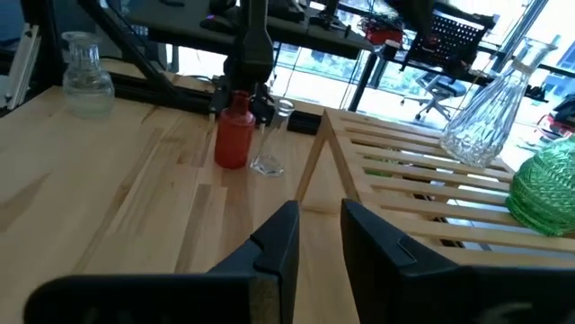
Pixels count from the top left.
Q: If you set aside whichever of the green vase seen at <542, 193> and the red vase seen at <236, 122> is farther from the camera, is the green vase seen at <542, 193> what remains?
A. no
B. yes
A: B.
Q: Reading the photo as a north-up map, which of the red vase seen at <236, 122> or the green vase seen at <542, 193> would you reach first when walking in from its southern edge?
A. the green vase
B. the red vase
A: A.
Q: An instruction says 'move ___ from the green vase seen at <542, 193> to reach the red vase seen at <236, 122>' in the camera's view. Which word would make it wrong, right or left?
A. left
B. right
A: B.
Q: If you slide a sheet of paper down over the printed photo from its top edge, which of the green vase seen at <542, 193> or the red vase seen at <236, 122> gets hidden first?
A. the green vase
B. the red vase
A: B.
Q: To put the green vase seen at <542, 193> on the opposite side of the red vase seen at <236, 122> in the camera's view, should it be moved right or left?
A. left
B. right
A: A.
